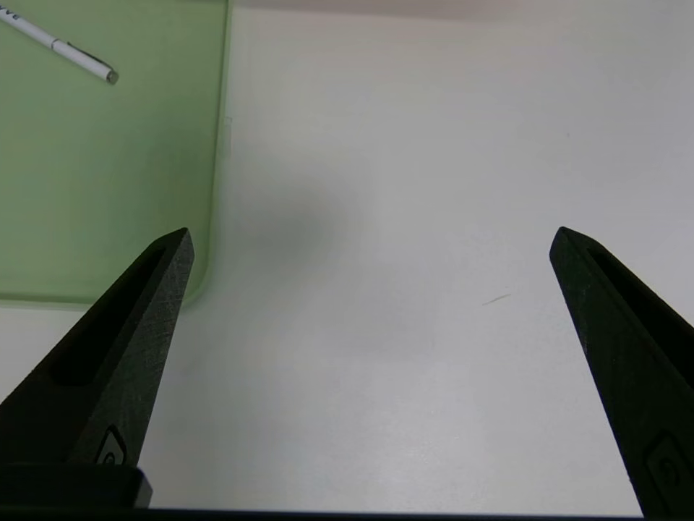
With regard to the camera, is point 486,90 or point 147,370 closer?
point 147,370

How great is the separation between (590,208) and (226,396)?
11.47 inches

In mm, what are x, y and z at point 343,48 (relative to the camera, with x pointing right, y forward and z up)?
(-3, 349, 158)

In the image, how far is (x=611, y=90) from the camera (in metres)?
0.36

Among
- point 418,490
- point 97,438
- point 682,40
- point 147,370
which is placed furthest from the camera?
point 682,40

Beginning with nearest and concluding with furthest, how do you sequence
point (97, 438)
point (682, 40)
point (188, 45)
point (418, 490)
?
point (97, 438) → point (418, 490) → point (188, 45) → point (682, 40)

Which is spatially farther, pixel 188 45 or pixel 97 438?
pixel 188 45

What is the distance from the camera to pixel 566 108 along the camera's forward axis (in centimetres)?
35.5

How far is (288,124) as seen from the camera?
1.112ft

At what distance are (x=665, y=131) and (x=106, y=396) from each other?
41.6cm

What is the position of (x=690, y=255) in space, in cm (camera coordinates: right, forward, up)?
(25.0, 34.8, 0.4)

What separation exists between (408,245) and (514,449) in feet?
0.51

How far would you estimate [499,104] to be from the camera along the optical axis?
352 millimetres

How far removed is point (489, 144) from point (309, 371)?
0.686 ft

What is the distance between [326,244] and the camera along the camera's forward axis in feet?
1.08

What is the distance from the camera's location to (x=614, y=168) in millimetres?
352

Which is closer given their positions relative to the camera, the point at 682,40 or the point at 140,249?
the point at 140,249

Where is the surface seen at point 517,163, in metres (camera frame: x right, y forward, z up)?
(0.125, 0.347, 0.071)

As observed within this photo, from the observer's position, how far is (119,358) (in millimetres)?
75

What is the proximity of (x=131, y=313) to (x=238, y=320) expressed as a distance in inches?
9.45

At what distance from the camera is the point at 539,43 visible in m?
0.36

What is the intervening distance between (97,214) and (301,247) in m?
0.14

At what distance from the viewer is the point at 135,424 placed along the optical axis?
3.20 inches
